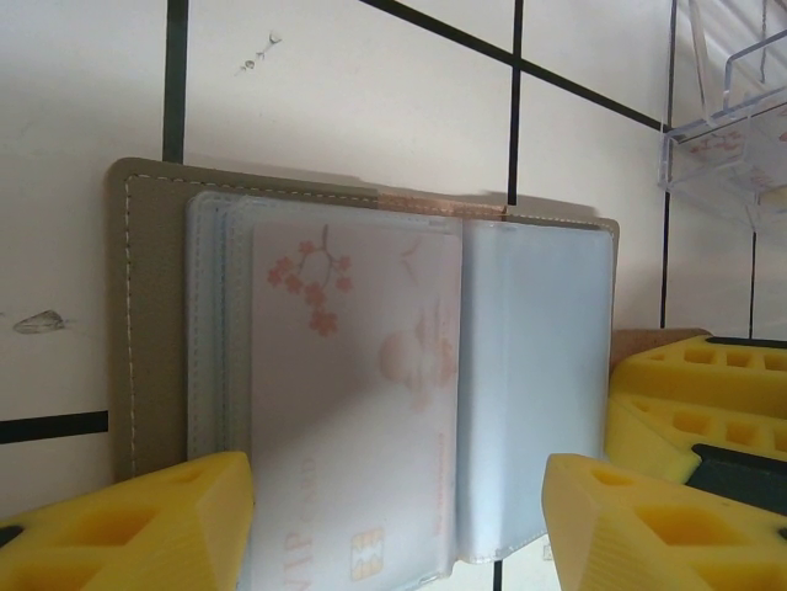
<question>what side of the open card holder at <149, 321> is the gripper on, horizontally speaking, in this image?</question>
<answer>right</answer>
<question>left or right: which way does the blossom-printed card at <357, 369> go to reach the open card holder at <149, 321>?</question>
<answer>left</answer>
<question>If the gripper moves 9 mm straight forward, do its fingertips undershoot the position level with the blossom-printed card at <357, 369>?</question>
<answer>Yes.</answer>
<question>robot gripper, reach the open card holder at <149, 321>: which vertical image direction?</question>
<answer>up</answer>
